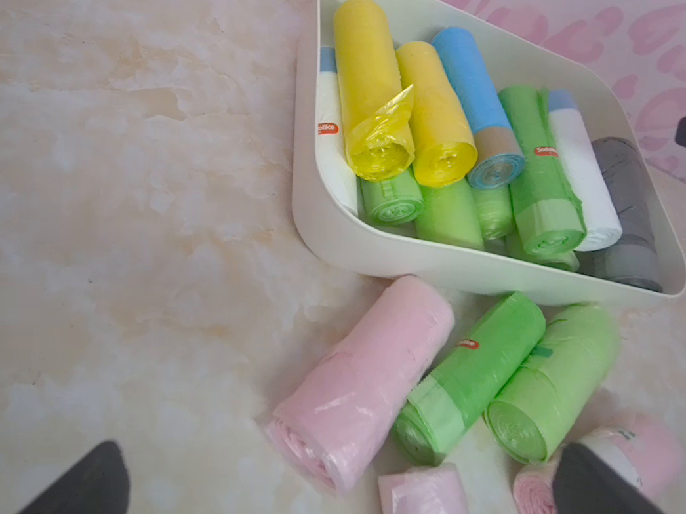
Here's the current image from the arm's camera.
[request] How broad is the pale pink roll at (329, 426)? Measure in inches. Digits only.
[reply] 2.0
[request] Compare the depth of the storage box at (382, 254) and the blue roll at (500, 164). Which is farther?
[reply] blue roll
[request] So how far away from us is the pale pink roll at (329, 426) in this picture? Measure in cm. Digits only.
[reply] 23.6
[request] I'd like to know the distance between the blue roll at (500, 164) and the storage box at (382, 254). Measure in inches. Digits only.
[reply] 5.0
